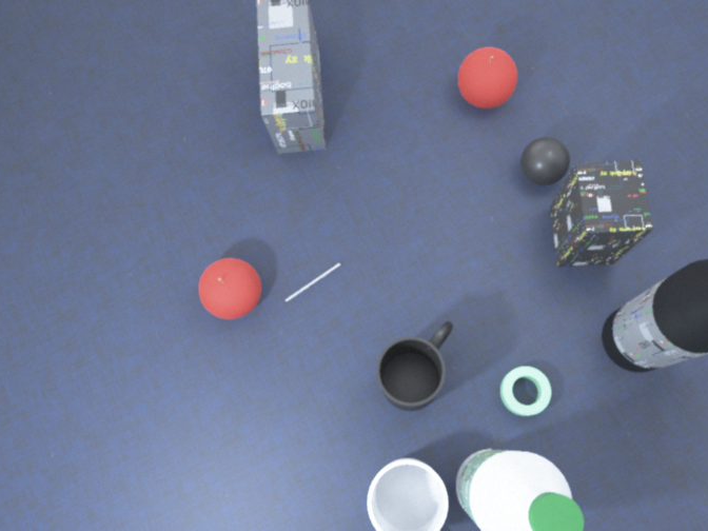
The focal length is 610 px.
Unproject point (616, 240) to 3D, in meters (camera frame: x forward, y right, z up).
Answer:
(0.619, 0.270, 0.026)

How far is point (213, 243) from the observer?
75.3cm

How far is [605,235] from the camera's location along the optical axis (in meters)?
0.601

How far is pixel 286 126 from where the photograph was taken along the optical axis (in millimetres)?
717

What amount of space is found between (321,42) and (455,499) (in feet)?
1.945

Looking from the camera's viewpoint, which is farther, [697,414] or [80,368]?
[80,368]

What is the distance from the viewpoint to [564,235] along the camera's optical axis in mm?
672

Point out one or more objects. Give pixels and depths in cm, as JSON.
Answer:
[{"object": "bottle", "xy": [704, 308], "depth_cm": 47.3}, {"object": "box", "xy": [290, 76], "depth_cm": 69.9}, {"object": "mug", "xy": [413, 370], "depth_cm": 68.7}]

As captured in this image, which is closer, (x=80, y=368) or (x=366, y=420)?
(x=366, y=420)

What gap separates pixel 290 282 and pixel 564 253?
317 mm

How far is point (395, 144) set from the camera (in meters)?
0.771

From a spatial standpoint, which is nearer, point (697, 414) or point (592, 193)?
point (592, 193)

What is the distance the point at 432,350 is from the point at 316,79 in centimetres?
35.8

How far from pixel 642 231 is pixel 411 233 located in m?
0.259

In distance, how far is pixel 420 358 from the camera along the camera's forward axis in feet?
2.263

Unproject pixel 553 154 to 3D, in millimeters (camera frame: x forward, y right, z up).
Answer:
(689, 228, 127)

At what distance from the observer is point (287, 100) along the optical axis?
690 mm

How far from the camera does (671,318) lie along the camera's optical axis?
1.656 feet
